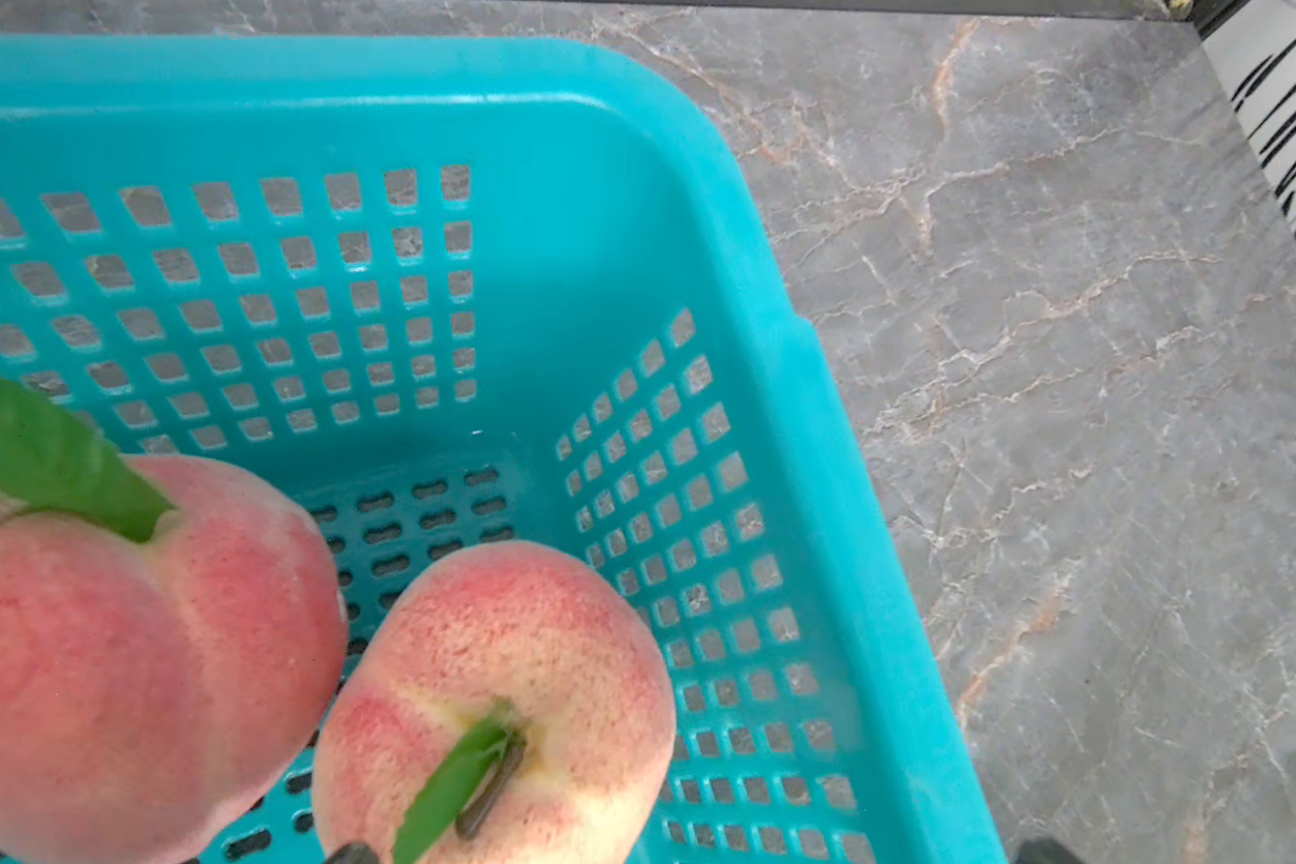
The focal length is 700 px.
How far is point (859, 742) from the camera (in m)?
0.13
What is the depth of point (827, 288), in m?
0.28
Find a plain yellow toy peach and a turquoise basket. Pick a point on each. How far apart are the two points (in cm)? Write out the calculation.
Plain yellow toy peach: at (510, 628), depth ≈ 13.8 cm
Turquoise basket: at (393, 270), depth ≈ 15.3 cm
Offset in the image plane ≈ 7.7 cm
Depth offset = 15.3 - 13.8 = 1.5 cm
Distance = sqrt(offset in the image plane^2 + depth offset^2) = sqrt(7.7^2 + 1.5^2) = 7.8 cm
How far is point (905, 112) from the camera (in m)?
0.33
